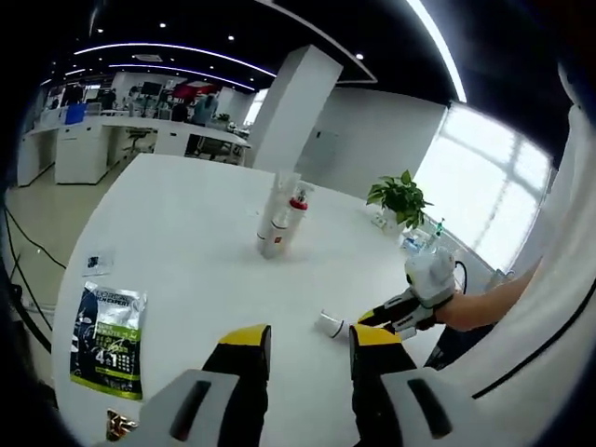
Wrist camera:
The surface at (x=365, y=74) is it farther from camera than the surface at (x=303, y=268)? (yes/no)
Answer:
Yes.
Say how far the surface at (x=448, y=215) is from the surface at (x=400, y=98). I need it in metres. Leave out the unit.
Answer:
1.94
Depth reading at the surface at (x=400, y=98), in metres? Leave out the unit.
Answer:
2.26
